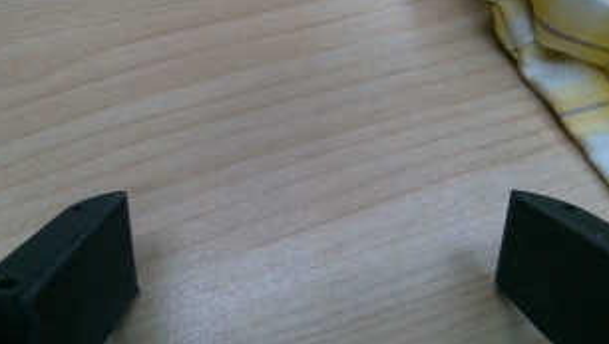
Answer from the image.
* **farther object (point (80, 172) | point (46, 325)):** Point (80, 172)
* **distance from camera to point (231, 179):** 4.4 inches
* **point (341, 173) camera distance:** 4.5 inches
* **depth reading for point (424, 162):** 4.7 inches
